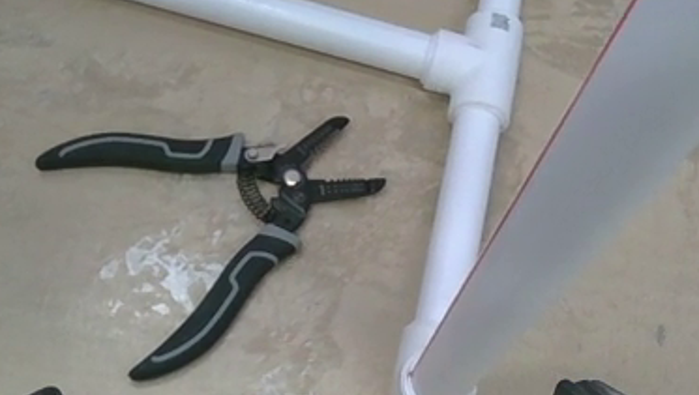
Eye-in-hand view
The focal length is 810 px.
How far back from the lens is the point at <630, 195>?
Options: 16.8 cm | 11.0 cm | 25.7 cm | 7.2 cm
16.8 cm
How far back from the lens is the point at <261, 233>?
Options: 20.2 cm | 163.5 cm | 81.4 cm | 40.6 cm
40.6 cm
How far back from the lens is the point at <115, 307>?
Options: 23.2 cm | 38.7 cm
38.7 cm
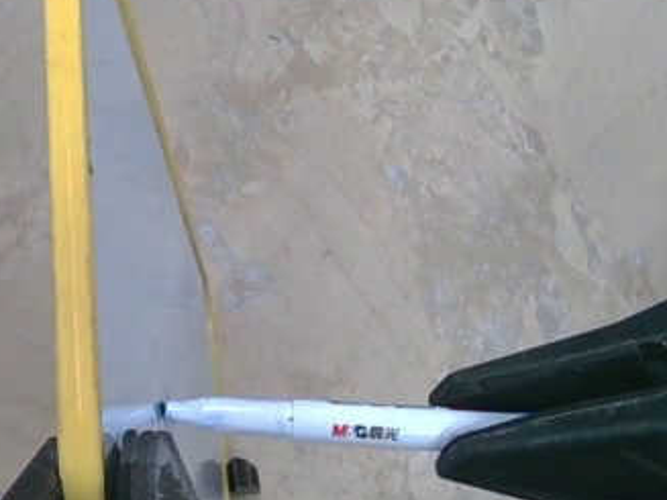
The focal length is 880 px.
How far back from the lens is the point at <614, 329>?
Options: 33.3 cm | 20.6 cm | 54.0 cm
20.6 cm
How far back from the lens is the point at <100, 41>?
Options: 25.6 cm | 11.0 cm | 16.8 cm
16.8 cm
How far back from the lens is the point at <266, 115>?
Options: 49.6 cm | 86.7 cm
49.6 cm
